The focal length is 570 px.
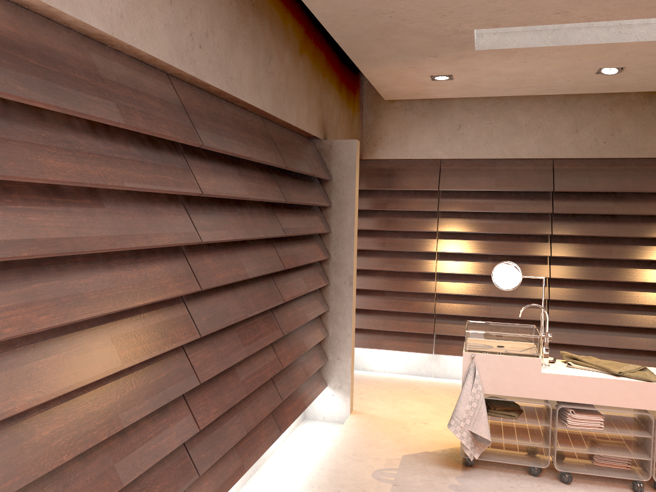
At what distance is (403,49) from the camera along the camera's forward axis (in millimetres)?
3542

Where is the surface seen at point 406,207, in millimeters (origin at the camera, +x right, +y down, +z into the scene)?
(727, -353, 5266)

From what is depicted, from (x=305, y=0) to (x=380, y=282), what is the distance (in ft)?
10.2

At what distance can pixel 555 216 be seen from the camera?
5004 millimetres

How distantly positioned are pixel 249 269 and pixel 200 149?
0.64 metres

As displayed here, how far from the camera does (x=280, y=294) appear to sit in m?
3.20

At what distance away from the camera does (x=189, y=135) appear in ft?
7.04

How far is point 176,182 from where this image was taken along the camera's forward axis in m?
2.07

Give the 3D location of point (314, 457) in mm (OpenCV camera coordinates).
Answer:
(-83, 1331, 3582)

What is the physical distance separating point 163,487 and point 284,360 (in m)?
1.28

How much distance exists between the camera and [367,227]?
537 cm

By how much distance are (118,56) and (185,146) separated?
47cm

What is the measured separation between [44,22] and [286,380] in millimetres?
2370

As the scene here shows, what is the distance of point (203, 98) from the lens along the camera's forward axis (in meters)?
2.49

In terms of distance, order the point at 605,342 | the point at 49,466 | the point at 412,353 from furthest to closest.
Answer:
1. the point at 412,353
2. the point at 605,342
3. the point at 49,466

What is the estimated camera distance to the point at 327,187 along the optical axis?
4130 millimetres

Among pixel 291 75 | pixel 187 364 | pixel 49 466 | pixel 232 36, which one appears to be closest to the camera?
pixel 49 466

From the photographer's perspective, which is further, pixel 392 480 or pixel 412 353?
pixel 412 353

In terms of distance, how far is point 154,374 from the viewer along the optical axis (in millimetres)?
2046

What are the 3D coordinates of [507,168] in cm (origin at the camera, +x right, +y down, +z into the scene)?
(161, -69, 511)

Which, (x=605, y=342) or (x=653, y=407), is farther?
(x=605, y=342)

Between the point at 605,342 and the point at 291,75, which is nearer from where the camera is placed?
the point at 291,75

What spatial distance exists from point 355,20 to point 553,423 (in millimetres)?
2501
